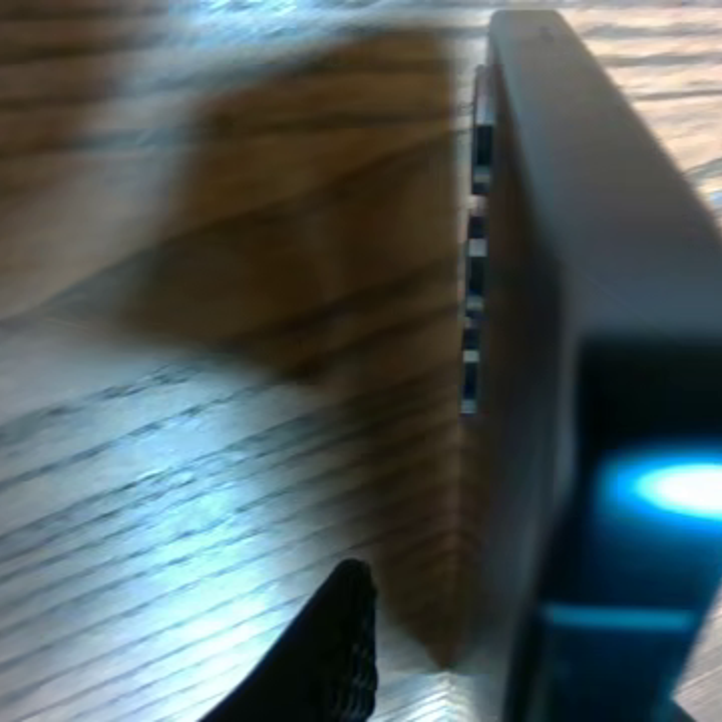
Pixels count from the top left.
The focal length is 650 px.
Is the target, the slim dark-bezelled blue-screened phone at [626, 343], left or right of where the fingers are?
right
